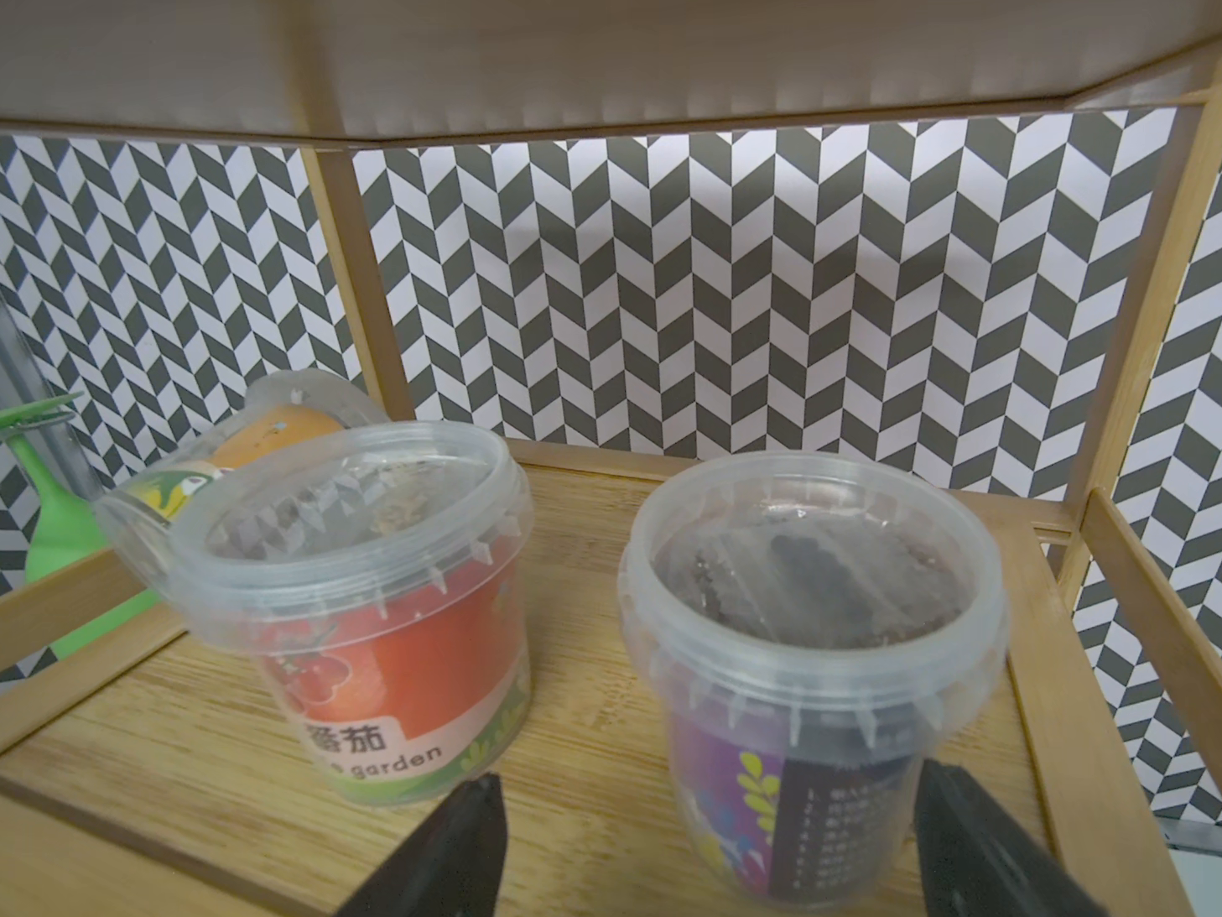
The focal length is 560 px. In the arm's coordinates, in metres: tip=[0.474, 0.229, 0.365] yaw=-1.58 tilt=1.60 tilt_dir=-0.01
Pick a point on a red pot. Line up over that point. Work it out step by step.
Red pot: at (386, 643)
Going straight down, the gripper lands: below the image
Gap right in the image ≈ -0.056 m
Gap up in the image ≈ 0.023 m
Image right, in the arm's axes = (cos(yaw), sin(yaw)) = (cos(-1.58), sin(-1.58)) = (-0.009, -1.000)
Image up, in the arm's axes = (-sin(yaw), cos(yaw)) = (1.000, -0.009)
Move = gap right × image right + gap up × image up = -0.056 × (-0.009, -1.000) + 0.023 × (1.000, -0.009) = (0.024, 0.056) m
New position = tip + move = (0.474, 0.229) + (0.024, 0.056) = (0.498, 0.285) m
Distance to move = √(0.024² + 0.056²) = 0.061 m
Lined up already (within 0.02 m)? 0.061 ≥ 0.02, so no
